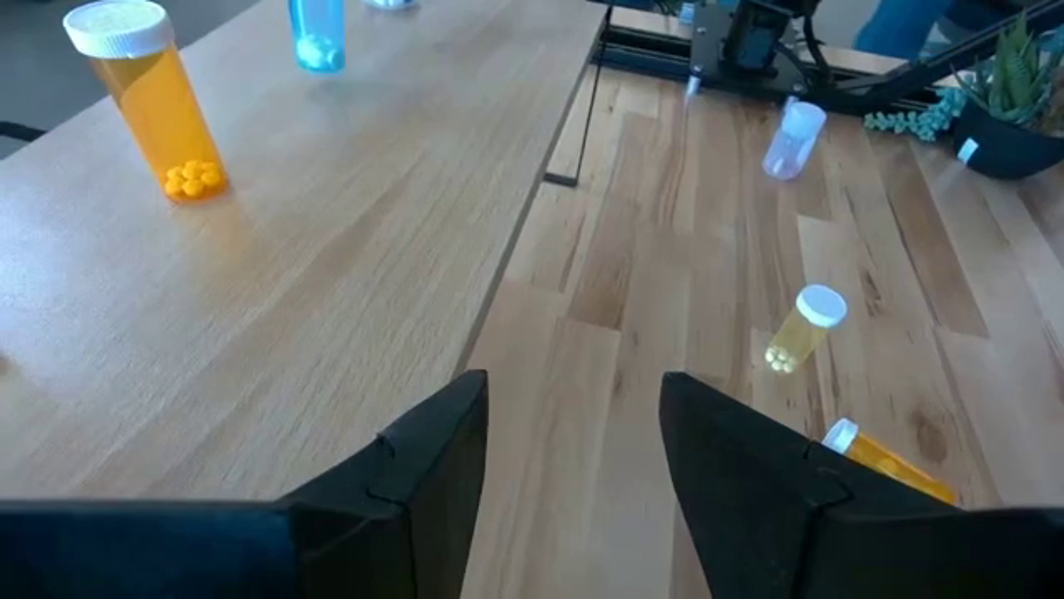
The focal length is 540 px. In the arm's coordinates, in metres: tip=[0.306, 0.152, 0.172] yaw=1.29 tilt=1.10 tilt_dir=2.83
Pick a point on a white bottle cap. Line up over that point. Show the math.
White bottle cap: pixel (117, 27)
Where the gripper would land: below the image
Gap right in the image: about -0.135 m
Gap up in the image: about 0.104 m
Image right, in the arm's axes = (cos(yaw), sin(yaw)) = (cos(1.29), sin(1.29)) = (0.277, 0.961)
Image up, in the arm's axes = (-sin(yaw), cos(yaw)) = (-0.961, 0.277)
Move = gap right * image right + gap up * image up = -0.135 * (0.277, 0.961) + 0.104 * (-0.961, 0.277) = (-0.137, -0.101) m
Goal = tip + move = (0.306, 0.152) + (-0.137, -0.101) = (0.169, 0.051) m
Distance to move = sqrt((-0.137)^2 + (-0.101)^2) = 0.170 m
Already lined up (within 0.02 m)? 0.170 >= 0.02, so no
